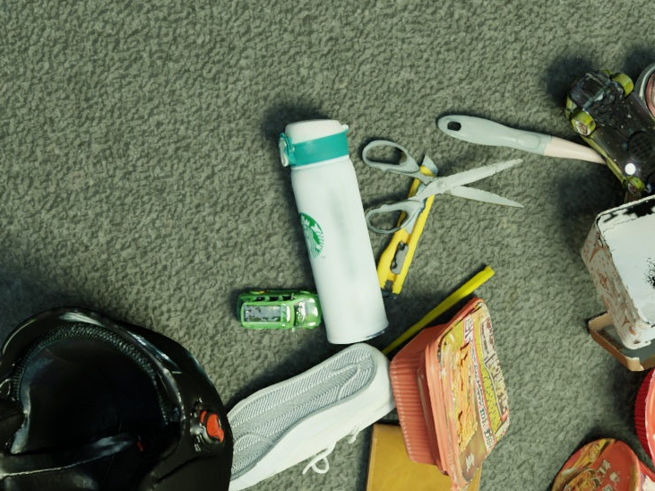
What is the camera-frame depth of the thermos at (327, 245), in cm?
83.6
